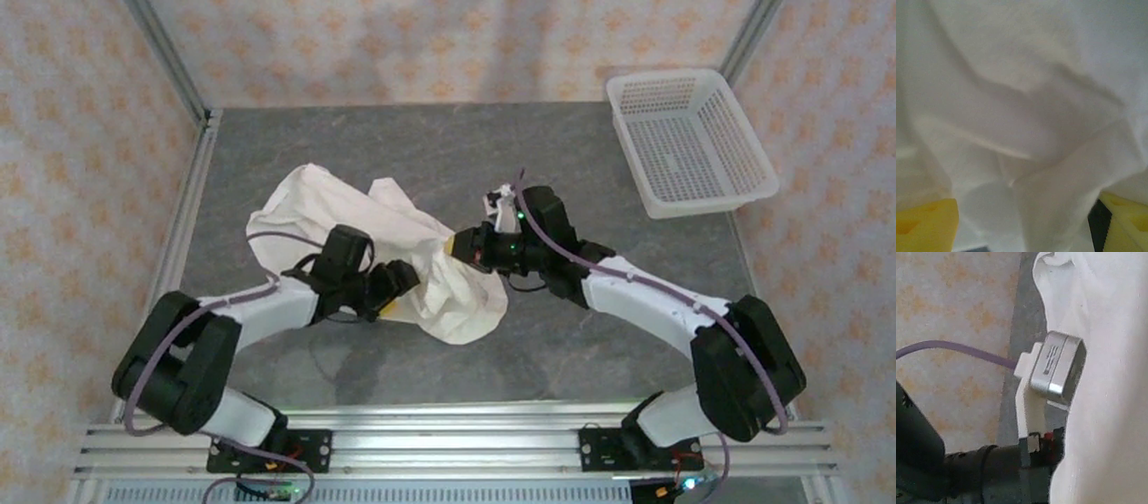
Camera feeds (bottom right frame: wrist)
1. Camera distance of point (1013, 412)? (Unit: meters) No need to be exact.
About 0.58 m.
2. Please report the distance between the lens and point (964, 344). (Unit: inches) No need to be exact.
About 27 in.
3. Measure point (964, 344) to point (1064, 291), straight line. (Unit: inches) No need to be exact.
About 11 in.
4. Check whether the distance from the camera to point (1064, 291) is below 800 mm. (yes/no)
Yes.
